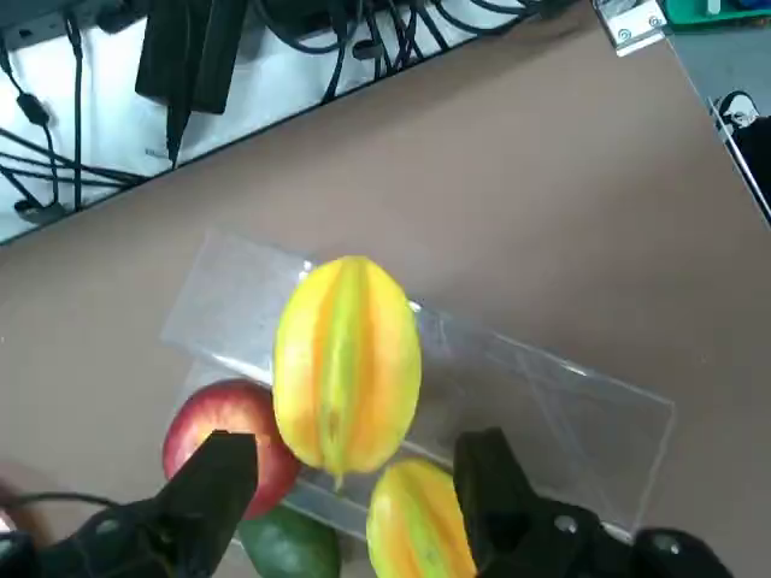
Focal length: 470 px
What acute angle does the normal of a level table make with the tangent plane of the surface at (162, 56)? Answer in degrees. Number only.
67
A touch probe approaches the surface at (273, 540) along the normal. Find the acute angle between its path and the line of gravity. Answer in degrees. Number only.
11
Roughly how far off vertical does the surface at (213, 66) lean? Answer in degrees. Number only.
25
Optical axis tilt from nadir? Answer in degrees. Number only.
7
